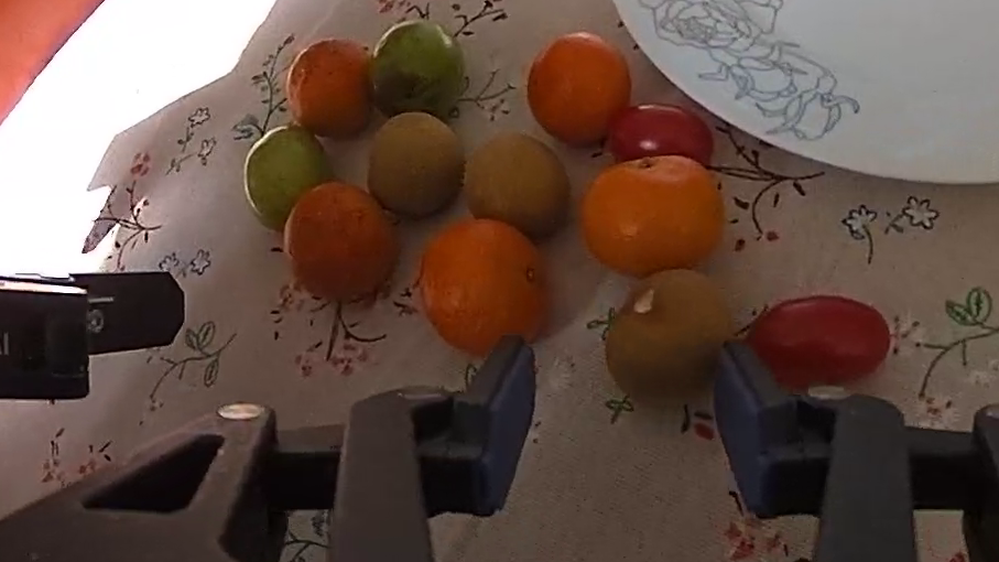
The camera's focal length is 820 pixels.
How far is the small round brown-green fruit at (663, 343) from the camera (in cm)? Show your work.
Physical span ≈ 3.1 cm
Opposite edges: (638, 399), (697, 272)
Span in the image = √((697 − 638)² + (399 − 272)²) = 140 px
Depth = focal length × physical span ÷ span in the image = 820 × 3.1 ÷ 140 = 18.2 cm
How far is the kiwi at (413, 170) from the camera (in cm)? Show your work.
Physical span ≈ 2.9 cm
Opposite edges: (405, 216), (425, 114)
Span in the image = √((425 − 405)² + (216 − 114)²) = 104 px
Depth = focal length × physical span ÷ span in the image = 820 × 2.9 ÷ 104 = 22.9 cm
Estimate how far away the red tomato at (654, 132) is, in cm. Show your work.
Physical span ≈ 2.7 cm
Opposite edges: (608, 131), (712, 135)
Span in the image = √((712 − 608)² + (135 − 131)²) = 104 px
Depth = focal length × physical span ÷ span in the image = 820 × 2.7 ÷ 104 = 21.3 cm
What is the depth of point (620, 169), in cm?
19.3
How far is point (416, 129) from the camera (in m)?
0.22
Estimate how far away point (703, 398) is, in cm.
18.0
